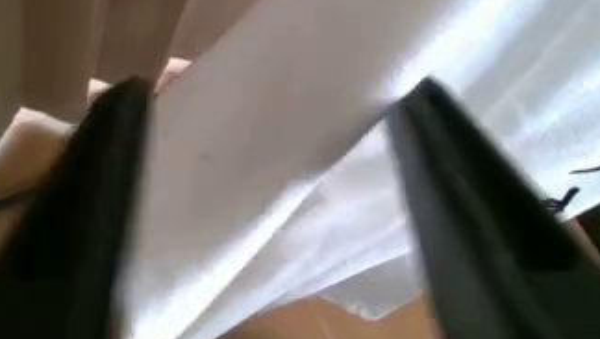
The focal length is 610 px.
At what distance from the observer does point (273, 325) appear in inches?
50.89

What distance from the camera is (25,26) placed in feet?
2.961

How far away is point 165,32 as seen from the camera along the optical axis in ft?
3.645

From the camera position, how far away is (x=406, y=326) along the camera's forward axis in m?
1.423

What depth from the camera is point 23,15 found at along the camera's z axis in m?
0.875

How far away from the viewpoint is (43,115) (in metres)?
1.220

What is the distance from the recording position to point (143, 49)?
1149mm

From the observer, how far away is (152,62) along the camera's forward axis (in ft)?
3.933
